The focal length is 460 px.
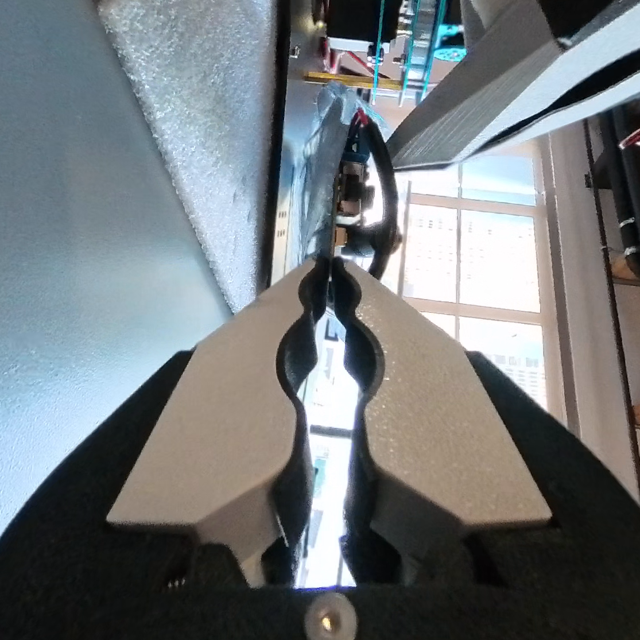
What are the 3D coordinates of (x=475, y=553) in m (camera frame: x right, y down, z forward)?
(0.021, 0.031, 0.062)

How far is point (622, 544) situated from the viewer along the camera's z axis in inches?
2.41

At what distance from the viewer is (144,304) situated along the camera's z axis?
13.0cm

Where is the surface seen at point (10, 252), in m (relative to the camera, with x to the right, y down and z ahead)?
(-0.052, -0.012, 0.080)

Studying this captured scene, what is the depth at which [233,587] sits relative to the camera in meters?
0.059

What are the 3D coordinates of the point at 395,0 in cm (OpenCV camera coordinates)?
(4.2, -17.8, 24.7)

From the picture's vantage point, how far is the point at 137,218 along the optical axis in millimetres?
120

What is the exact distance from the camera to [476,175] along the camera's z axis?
4643 millimetres

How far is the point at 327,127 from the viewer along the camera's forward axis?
14.7 cm

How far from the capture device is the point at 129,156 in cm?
11.1

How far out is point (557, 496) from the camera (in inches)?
2.65

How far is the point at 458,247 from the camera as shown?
4.392 metres
